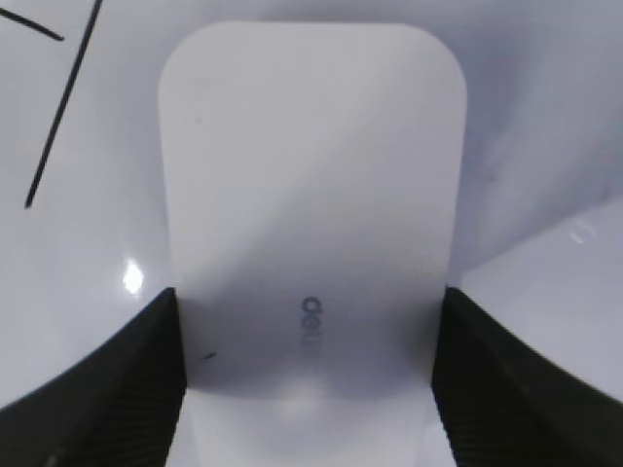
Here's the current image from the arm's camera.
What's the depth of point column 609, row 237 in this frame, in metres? ~0.139 m
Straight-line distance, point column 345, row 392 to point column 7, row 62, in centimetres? ~12.1 cm
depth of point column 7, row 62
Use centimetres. ~12.5 cm
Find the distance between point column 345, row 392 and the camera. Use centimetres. ~11.7 cm
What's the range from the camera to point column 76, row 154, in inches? ~5.3 in
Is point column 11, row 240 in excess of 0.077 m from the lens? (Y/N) Y
